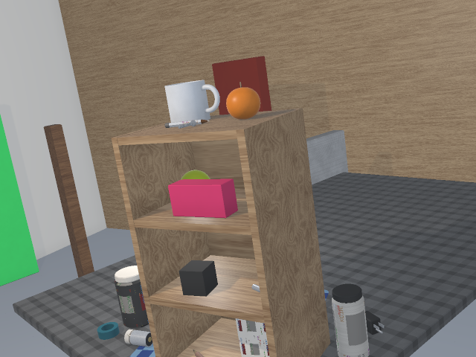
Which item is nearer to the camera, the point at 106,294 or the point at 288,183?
the point at 288,183

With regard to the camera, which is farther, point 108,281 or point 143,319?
point 108,281

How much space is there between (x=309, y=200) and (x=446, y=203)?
105.8 centimetres

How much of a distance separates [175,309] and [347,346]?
0.364 meters

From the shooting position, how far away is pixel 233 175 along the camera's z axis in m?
1.116

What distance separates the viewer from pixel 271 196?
0.886 m

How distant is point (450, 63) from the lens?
286.5 centimetres

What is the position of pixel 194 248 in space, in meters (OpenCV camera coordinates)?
(-0.098, 0.156, 1.160)

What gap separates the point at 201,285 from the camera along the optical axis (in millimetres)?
995

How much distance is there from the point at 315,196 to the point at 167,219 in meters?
1.325

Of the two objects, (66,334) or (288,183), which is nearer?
(288,183)

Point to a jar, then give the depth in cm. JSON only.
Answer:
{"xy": [131, 297], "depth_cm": 126.8}

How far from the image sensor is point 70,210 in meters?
2.506

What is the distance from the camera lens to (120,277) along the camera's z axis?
4.152 feet

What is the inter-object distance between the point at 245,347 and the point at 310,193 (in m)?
0.337

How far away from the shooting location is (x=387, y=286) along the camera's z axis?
1.312 m

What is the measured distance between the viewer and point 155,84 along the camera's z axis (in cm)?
407.9

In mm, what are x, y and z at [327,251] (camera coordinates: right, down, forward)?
(277, 226, 1595)

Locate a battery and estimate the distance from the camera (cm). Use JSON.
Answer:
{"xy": [138, 338], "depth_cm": 118.8}
